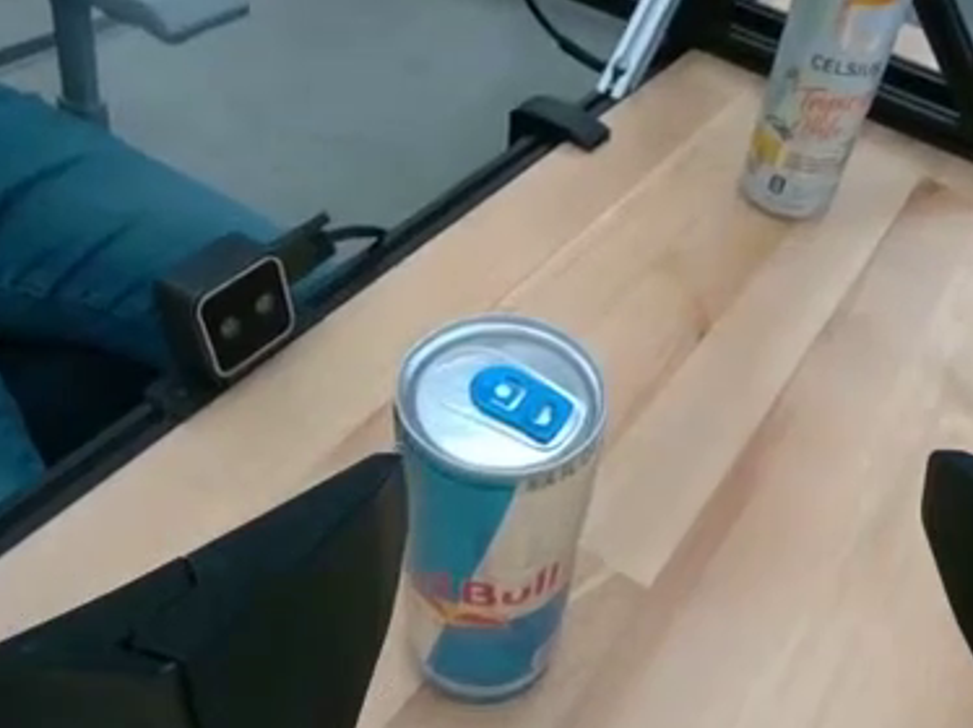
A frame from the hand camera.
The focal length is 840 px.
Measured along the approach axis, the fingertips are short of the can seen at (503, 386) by 9.6 centimetres.
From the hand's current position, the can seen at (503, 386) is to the left.
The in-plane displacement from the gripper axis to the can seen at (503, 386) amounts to 3.4 centimetres to the left and 2.9 centimetres down.
